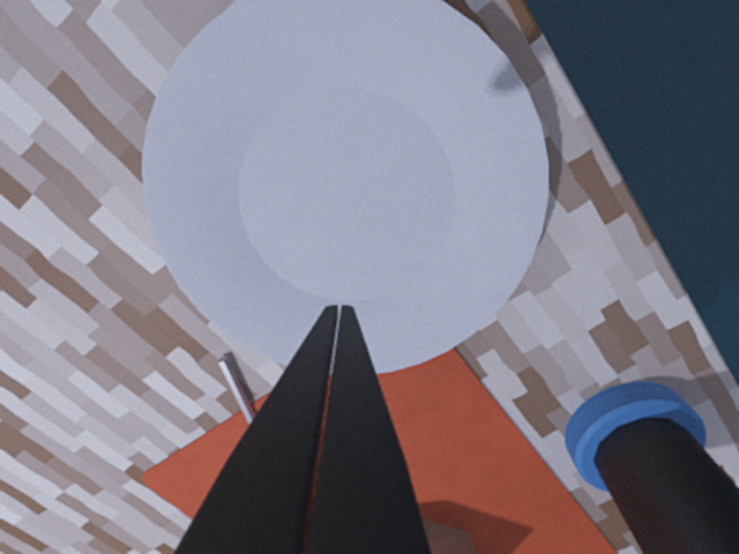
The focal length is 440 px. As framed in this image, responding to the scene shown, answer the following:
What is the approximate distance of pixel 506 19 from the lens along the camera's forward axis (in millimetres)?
218

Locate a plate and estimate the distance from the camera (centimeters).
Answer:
(345, 174), 24.5 centimeters

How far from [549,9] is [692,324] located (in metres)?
0.737

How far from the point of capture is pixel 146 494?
0.363 meters

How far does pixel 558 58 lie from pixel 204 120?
0.825 metres

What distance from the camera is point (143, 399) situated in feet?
1.054

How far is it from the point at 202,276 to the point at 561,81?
0.736ft

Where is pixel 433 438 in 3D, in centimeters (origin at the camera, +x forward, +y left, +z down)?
(33.2, -4.8, 12.1)

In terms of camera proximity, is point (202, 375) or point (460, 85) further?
point (202, 375)

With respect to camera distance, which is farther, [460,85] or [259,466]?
[460,85]

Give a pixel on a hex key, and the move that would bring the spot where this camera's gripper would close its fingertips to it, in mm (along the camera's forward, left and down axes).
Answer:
(237, 388), offset (174, 83, 67)

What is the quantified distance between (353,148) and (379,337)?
0.382 feet

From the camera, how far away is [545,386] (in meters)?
0.313

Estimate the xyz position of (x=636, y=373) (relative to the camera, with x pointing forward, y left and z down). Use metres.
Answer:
(0.308, -0.187, 0.067)

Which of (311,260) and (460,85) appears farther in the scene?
(311,260)

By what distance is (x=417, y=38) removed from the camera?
207 millimetres

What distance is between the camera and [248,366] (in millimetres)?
308

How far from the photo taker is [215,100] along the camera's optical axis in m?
0.221

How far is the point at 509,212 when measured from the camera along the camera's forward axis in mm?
243
